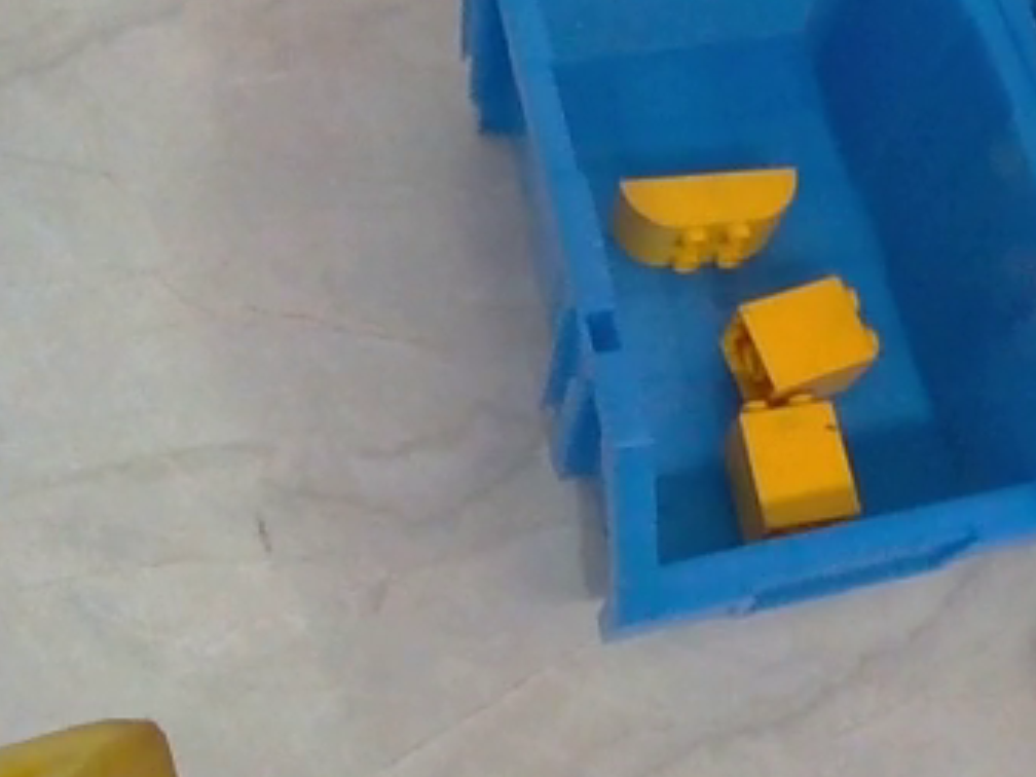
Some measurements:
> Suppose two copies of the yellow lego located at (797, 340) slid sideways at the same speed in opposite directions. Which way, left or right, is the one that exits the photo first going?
right
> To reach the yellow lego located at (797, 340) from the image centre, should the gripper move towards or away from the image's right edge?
towards
